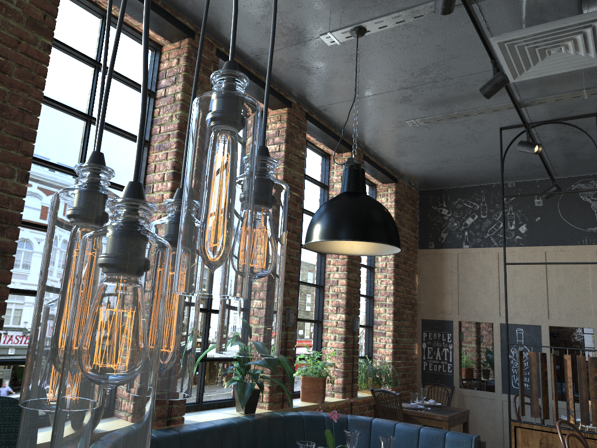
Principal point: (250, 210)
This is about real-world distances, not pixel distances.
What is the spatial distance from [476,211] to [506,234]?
1.50 ft

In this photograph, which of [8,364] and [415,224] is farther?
[415,224]

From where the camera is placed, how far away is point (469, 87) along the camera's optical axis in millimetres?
3964

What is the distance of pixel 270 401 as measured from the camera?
378 cm

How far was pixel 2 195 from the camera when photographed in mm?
2259

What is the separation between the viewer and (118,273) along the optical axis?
1.33 feet

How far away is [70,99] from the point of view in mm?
2914

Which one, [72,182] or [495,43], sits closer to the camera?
[495,43]

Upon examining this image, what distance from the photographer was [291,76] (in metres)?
4.00

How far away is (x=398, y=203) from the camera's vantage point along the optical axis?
6.21m

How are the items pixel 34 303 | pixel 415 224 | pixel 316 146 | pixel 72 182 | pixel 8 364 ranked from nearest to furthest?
1. pixel 8 364
2. pixel 34 303
3. pixel 72 182
4. pixel 316 146
5. pixel 415 224

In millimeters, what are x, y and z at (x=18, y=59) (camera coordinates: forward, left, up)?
(2363, 1066, 697)

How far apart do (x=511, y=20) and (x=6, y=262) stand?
3.10 m

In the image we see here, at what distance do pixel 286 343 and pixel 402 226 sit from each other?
2871 millimetres

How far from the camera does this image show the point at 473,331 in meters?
6.04

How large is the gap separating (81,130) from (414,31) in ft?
7.09

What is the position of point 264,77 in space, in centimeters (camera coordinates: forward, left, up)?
(401, -11, 104)

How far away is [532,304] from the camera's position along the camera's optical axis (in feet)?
18.8

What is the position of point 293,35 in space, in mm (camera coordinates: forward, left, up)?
(3433, -290, 1172)

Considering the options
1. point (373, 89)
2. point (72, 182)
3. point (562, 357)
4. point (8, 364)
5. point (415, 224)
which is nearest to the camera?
point (8, 364)

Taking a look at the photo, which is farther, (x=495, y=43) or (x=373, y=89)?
(x=373, y=89)

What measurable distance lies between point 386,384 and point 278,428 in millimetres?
2288

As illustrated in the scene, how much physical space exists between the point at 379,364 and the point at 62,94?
13.8ft
